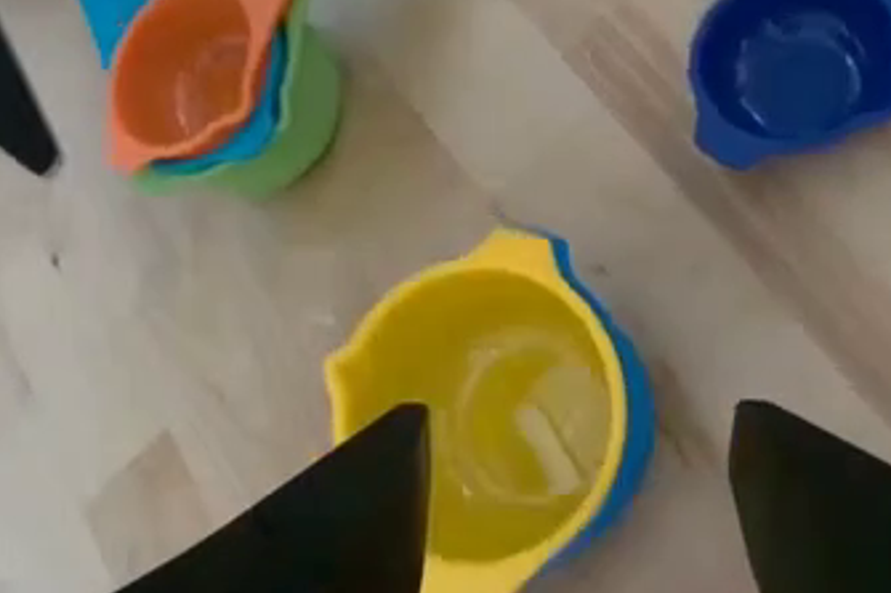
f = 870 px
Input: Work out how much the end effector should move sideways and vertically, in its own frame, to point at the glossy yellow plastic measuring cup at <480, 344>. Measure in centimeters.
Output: 1.9 centimeters to the left / 3.6 centimeters down
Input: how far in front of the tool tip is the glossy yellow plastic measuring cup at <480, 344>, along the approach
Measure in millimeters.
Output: 121 millimeters
